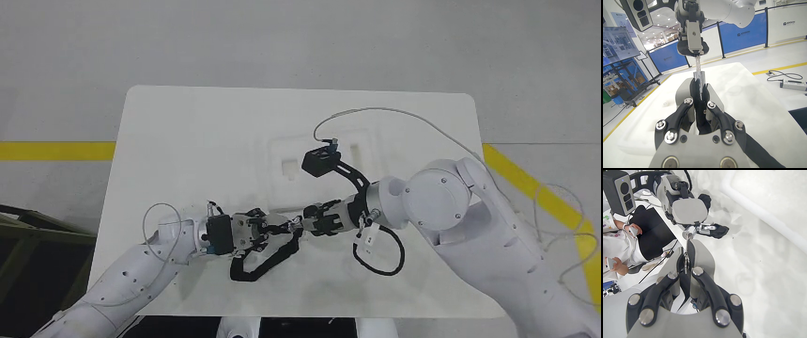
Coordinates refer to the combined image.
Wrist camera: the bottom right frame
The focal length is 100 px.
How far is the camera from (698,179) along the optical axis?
27.0 cm

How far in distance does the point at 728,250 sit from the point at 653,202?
1.287 ft

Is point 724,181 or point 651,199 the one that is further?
point 651,199

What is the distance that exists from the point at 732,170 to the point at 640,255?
30.46 inches

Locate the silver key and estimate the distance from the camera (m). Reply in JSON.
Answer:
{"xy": [685, 259], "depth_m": 0.115}

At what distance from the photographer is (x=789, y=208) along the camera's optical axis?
0.565 feet

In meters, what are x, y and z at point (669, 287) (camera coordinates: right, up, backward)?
(-0.029, -0.028, -0.081)

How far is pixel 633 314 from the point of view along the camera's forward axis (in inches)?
2.35

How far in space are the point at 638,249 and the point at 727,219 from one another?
70.0cm

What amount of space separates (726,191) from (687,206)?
105 millimetres

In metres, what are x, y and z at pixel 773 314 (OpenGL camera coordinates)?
(0.177, -0.159, -0.289)

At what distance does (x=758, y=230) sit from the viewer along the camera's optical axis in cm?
24.2

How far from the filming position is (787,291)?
25.3 cm

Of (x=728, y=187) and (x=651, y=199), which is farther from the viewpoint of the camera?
(x=651, y=199)

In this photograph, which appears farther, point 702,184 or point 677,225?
point 677,225

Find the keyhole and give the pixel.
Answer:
[687, 235]

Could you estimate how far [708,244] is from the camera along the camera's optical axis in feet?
1.09

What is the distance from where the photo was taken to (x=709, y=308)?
0.227ft

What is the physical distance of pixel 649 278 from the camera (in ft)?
1.46
